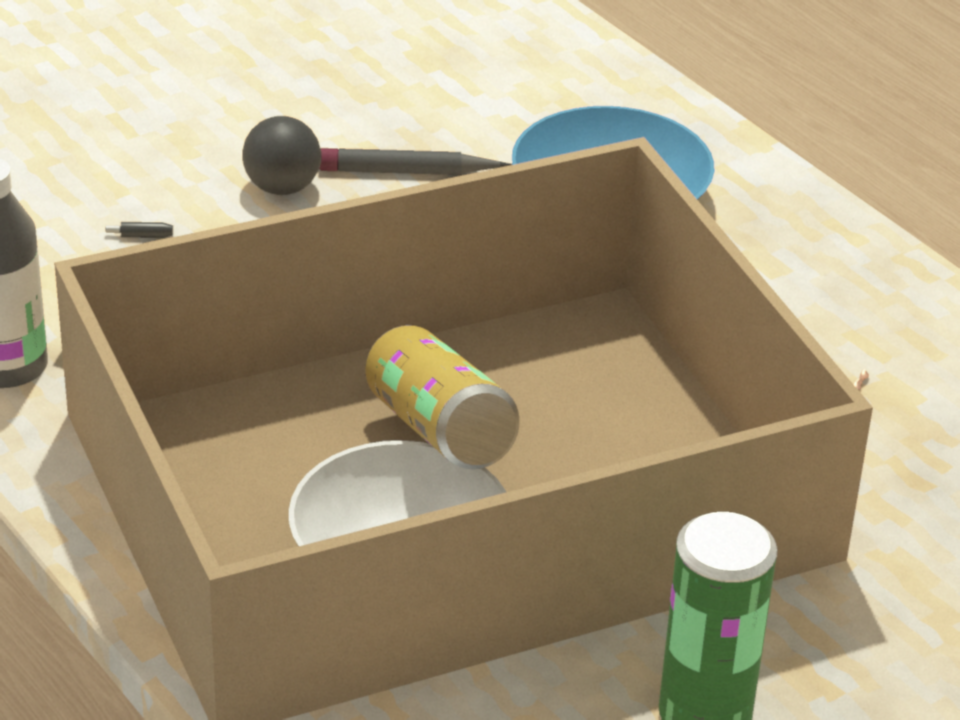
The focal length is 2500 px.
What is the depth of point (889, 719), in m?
1.41
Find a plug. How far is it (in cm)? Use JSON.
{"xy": [141, 229], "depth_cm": 173.9}
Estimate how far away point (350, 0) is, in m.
2.01
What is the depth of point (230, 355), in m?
1.61
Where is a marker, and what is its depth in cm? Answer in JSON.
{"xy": [404, 161], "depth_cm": 180.8}
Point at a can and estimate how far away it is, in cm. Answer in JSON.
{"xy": [717, 618], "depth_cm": 132.2}
